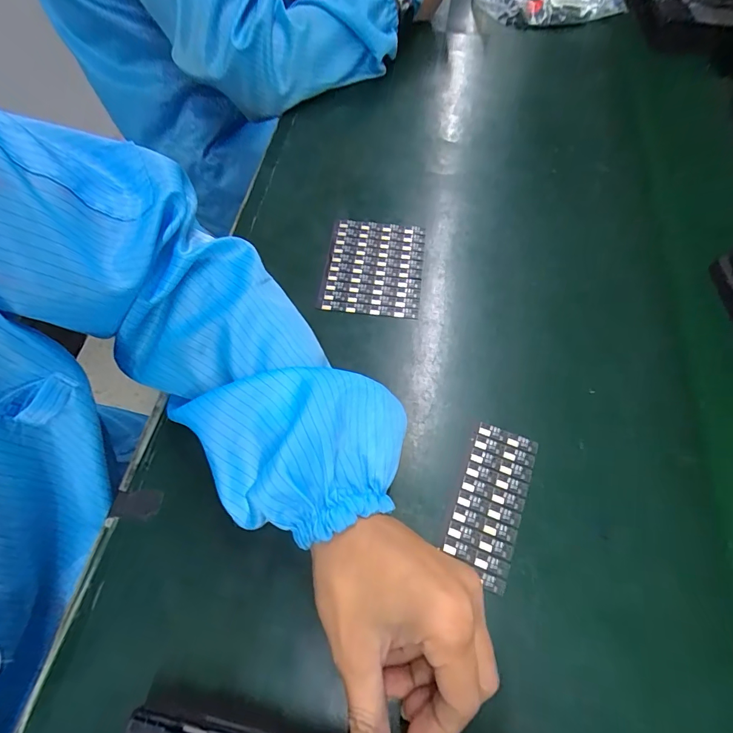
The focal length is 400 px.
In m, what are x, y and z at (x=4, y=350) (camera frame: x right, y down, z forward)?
(-0.172, -0.008, 0.190)

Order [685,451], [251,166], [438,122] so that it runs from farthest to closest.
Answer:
[251,166] → [438,122] → [685,451]

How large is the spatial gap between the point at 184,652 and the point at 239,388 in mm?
155

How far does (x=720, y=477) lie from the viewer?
0.269 meters

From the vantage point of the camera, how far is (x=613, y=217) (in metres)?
0.373

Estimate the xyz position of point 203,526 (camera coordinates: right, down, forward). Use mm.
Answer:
(-105, 103, 259)

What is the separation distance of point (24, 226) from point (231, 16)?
34.0cm

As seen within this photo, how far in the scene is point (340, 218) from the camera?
373 millimetres

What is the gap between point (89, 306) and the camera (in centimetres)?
20.8

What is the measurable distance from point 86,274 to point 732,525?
1.330 feet

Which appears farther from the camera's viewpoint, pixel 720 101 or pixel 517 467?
pixel 720 101

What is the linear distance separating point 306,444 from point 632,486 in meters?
0.214

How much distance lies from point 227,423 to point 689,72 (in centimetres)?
83.0

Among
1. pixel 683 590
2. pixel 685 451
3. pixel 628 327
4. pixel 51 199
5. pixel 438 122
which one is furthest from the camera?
pixel 438 122

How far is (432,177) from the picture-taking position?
1.334 feet

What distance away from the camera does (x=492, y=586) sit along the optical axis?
0.238m

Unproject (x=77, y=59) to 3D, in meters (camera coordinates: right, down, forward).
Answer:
(-0.412, -0.439, 0.572)

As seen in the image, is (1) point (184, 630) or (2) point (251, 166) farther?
(2) point (251, 166)

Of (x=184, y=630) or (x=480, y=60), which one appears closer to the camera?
(x=184, y=630)

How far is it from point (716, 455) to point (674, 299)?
13.0 cm

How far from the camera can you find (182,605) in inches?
9.48

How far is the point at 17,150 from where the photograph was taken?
188mm

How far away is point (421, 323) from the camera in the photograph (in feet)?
1.056
